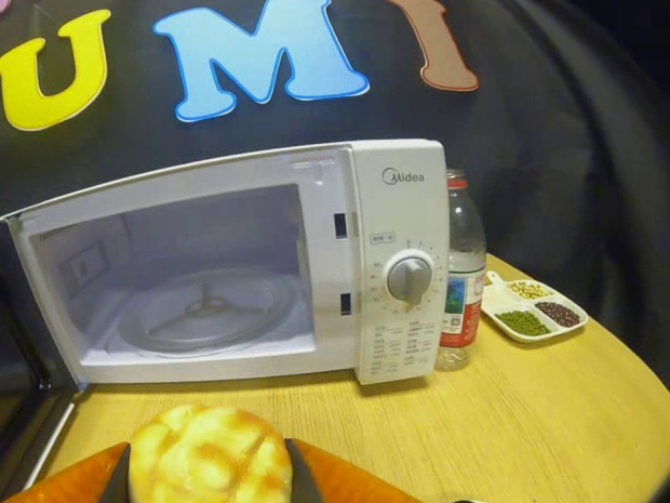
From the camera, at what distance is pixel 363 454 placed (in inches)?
9.37

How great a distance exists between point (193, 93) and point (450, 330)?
572 millimetres

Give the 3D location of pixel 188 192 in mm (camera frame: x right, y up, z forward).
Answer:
(-99, 51, 231)

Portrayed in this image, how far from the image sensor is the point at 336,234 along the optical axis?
280 mm

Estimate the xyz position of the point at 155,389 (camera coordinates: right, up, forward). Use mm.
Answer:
(-183, -167, 309)

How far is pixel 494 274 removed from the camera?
1.862 feet

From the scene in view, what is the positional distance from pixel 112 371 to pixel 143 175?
237mm

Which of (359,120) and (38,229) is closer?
(38,229)

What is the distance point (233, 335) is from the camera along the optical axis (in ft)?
1.13

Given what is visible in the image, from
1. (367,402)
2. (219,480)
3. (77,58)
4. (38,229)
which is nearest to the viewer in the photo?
(219,480)

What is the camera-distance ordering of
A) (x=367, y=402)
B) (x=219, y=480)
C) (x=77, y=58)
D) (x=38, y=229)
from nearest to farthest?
(x=219, y=480)
(x=38, y=229)
(x=367, y=402)
(x=77, y=58)

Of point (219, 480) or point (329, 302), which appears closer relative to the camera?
point (219, 480)

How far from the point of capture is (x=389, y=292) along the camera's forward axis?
0.29 m

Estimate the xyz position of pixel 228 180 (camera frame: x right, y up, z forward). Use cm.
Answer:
(-7.1, 5.9, 23.7)

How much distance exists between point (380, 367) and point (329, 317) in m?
0.07

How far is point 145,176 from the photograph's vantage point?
0.22 metres

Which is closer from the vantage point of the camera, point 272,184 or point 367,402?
point 272,184

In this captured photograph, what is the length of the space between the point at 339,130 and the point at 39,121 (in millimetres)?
591

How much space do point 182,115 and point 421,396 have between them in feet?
1.98

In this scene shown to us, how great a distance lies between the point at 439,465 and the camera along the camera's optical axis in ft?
0.74

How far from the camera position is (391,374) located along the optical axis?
32.0cm

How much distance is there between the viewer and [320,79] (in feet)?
1.85
